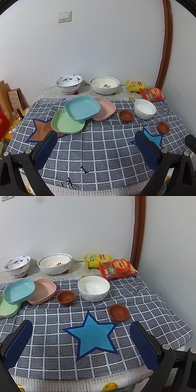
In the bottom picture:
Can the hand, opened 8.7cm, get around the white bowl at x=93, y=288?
No.
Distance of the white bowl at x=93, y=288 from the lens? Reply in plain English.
Looking through the camera, the white bowl at x=93, y=288 is about 47.3cm away.
